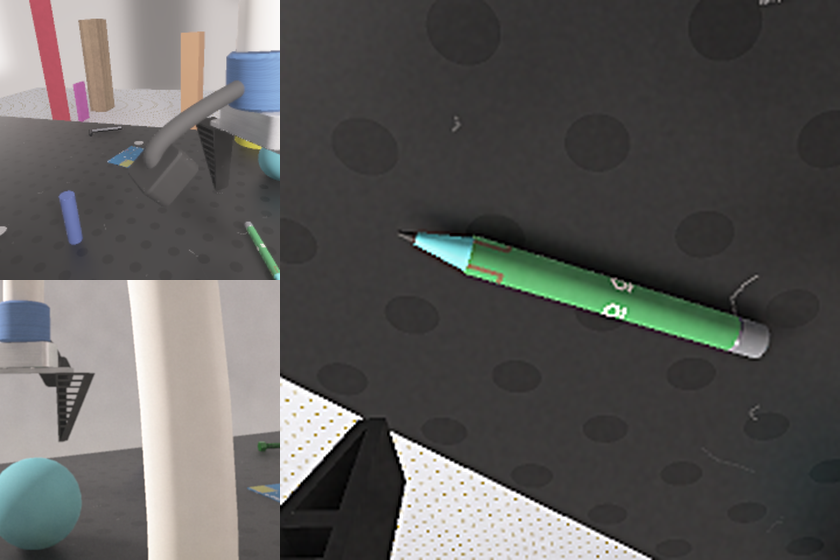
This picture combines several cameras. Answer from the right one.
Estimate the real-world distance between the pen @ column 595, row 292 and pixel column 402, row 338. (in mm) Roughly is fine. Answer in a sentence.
Measured point to point, the pen @ column 595, row 292 and pixel column 402, row 338 are 55 mm apart.
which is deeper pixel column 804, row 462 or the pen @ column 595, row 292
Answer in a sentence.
Between the pen @ column 595, row 292 and pixel column 804, row 462, the one that lies farther from the camera is pixel column 804, row 462.
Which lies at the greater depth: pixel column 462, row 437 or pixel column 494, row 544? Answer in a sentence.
Given pixel column 462, row 437 and pixel column 494, row 544, the farther one from the lens is pixel column 494, row 544.
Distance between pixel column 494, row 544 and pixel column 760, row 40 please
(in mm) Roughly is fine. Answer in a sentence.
The distance separating pixel column 494, row 544 and pixel column 760, row 40 is roughly 1916 mm.
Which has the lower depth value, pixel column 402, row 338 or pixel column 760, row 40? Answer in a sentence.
Pixel column 402, row 338 and pixel column 760, row 40 differ in depth, and the closer of them is pixel column 760, row 40.
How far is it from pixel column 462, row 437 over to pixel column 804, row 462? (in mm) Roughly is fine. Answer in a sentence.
The segment joining pixel column 462, row 437 and pixel column 804, row 462 has a length of 105 mm.
